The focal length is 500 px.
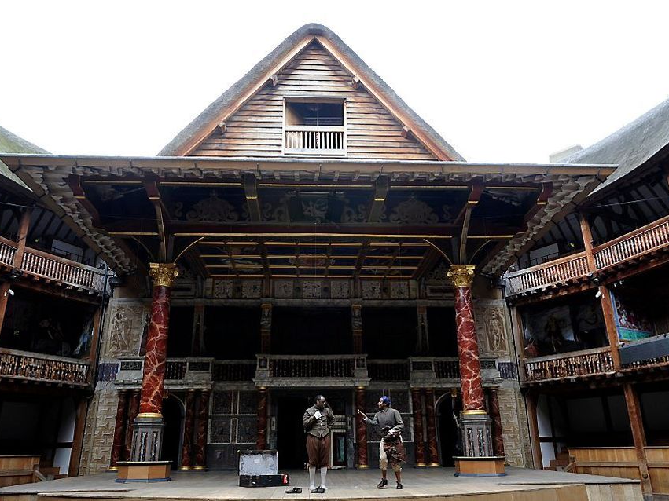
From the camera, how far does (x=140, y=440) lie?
11.8 m

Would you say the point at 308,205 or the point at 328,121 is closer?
the point at 308,205

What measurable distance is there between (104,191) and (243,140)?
419 centimetres

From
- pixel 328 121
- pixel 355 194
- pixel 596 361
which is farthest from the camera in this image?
pixel 596 361

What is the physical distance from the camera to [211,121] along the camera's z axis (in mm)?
14580

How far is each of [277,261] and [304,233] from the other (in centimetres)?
532

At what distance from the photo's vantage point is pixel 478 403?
42.7ft

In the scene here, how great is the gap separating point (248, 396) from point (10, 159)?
1270cm

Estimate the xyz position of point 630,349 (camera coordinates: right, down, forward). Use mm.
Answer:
(10805, 3634, 18541)

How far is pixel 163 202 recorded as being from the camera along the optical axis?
13440 mm

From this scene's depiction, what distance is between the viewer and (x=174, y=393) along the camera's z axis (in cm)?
1967

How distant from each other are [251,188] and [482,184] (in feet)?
18.5

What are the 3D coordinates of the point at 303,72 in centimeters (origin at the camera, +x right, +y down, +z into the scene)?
(-98, -570, 1606)

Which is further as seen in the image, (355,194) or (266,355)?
(266,355)

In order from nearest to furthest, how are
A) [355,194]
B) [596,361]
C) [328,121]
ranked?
[355,194] < [328,121] < [596,361]

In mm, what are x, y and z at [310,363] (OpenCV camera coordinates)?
(-966, 4445, 19801)

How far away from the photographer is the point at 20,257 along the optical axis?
1858 centimetres

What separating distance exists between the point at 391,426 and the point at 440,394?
36.8 feet

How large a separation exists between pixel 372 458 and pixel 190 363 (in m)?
7.96

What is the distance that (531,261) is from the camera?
25434 mm

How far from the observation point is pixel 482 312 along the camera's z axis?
2207 cm

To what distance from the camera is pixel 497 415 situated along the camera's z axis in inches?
808

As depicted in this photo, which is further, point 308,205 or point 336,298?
point 336,298
